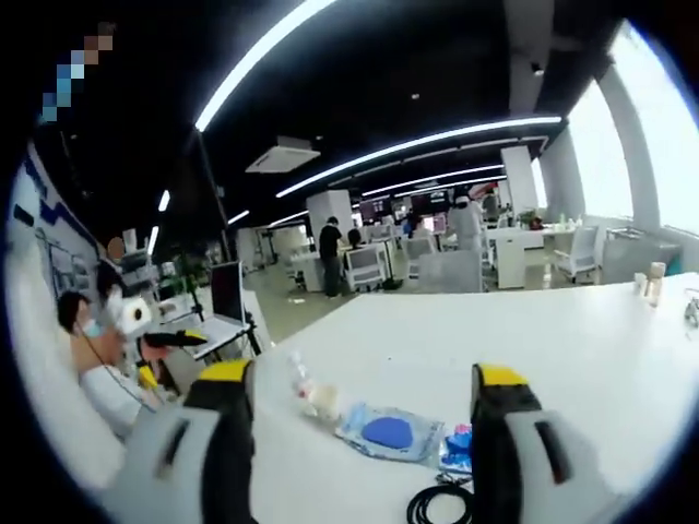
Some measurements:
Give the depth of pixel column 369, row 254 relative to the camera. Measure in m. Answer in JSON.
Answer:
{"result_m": 3.242}
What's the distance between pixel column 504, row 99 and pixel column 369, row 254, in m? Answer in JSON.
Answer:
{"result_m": 3.280}
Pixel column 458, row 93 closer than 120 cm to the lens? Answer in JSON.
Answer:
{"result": false}
